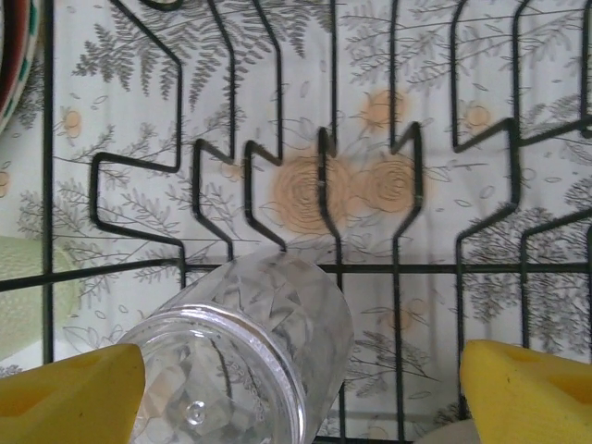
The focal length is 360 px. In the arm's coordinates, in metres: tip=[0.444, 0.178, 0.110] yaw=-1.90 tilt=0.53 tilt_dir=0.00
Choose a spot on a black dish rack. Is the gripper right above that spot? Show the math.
Black dish rack: at (426, 268)
Where the gripper would land: (314, 338)
Error right in the picture: about 0.046 m
Error up in the picture: about 0.016 m
Picture right, in the arm's axes = (cos(yaw), sin(yaw)) = (cos(-1.90), sin(-1.90)) = (-0.323, -0.946)
Picture up, in the arm's axes = (-sin(yaw), cos(yaw)) = (0.946, -0.323)
Move = error right * picture right + error up * picture up = 0.046 * (-0.323, -0.946) + 0.016 * (0.946, -0.323) = (0.000, -0.049) m
New position = tip + move = (0.444, 0.178) + (0.000, -0.049) = (0.444, 0.129) m
Length of the move = sqrt(0.000^2 + (-0.049)^2) = 0.049 m
Lined up (within 0.02 m)? 0.049 >= 0.02, so no
